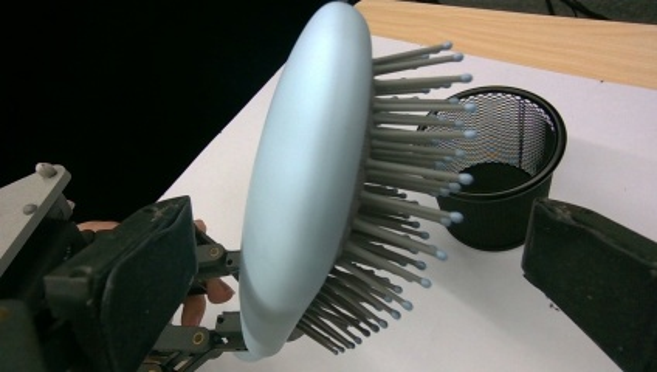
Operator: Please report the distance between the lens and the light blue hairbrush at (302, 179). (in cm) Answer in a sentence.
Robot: The z-distance from the camera to the light blue hairbrush at (302, 179) is 7.5 centimetres.
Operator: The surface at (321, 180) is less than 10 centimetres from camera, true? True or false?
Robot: True.
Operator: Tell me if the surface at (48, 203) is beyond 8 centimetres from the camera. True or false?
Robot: True.
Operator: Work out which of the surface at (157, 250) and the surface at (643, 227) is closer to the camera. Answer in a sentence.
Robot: In the comparison between the surface at (157, 250) and the surface at (643, 227), the closer to the camera is the surface at (157, 250).
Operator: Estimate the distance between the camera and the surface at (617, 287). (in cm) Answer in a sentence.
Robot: In camera coordinates, the surface at (617, 287) has a depth of 6.4 centimetres.
